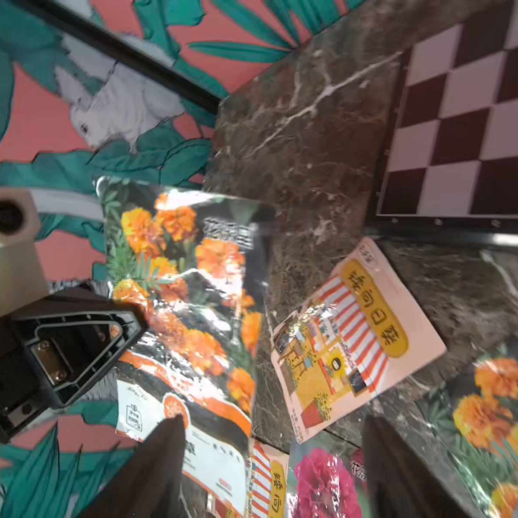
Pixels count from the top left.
Q1. In photo terms, if a rope tied to the packet at (358, 337) is pulled rightwards, does the packet at (358, 337) move away from the centre or toward the centre?
A: toward the centre
B: away from the centre
A1. B

Q2. If the photo were rotated 360 degrees, which side would the packet at (358, 337) end up on, right or left?
A: right
B: left
A2. A

